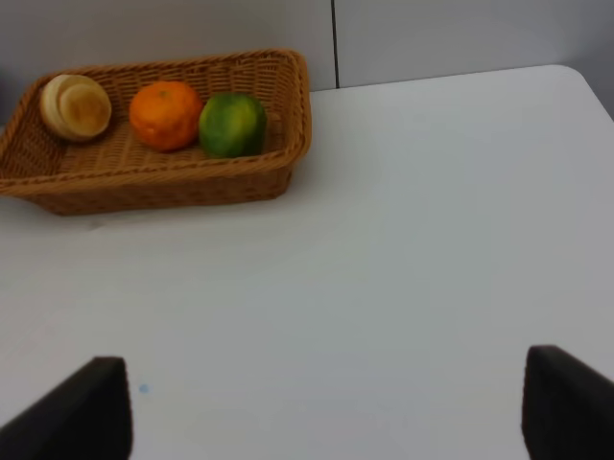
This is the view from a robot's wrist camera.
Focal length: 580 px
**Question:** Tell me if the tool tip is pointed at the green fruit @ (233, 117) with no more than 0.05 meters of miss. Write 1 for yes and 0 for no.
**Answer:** 0

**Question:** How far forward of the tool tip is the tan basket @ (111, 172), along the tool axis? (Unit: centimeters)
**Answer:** Roughly 38.7 centimeters ahead of the tips.

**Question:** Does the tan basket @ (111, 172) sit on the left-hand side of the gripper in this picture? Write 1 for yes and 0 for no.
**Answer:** 1

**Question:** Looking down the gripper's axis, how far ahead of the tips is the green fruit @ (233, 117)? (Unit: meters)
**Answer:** Roughly 0.441 meters.

